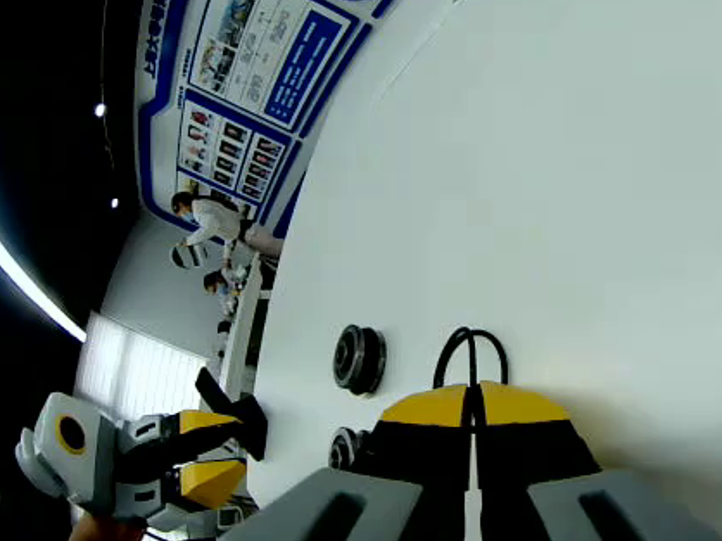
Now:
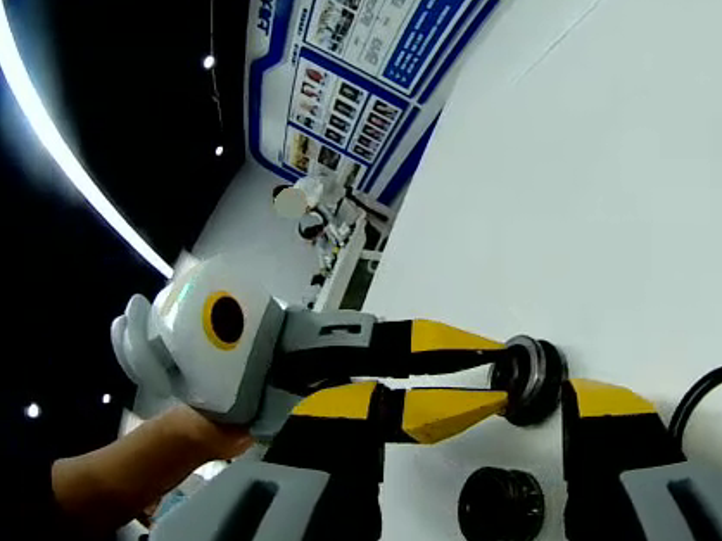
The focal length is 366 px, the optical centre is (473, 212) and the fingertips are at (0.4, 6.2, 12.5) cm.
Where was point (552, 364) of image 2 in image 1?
[371, 343]
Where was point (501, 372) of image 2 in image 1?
[339, 354]
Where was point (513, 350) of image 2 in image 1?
[345, 336]
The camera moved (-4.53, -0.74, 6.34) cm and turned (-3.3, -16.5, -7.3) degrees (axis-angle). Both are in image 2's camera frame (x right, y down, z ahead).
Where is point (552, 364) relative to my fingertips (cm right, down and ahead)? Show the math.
Same point in image 1: (371, 343)
Lens distortion: too large to triangulate
Depth ~ 15.2 cm
Right of the camera ~ 3.6 cm
Down from the camera ~ 6.8 cm
From the fingertips = (right, down, depth) - fingertips = (3.6, 6.8, 15.2) - (0.4, 6.2, 12.5) = (3.2, 0.6, 2.7) cm
Between the fingers? no
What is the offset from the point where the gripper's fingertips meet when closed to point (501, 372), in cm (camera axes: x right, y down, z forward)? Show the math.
Same point in image 1: (339, 354)
Lens distortion: too large to triangulate
Depth ~ 16.6 cm
Right of the camera ~ 1.4 cm
Down from the camera ~ 7.8 cm
From the fingertips = (right, down, depth) - fingertips = (1.4, 7.8, 16.6) - (0.4, 6.2, 12.5) = (1.0, 1.6, 4.1) cm
Between the fingers? no
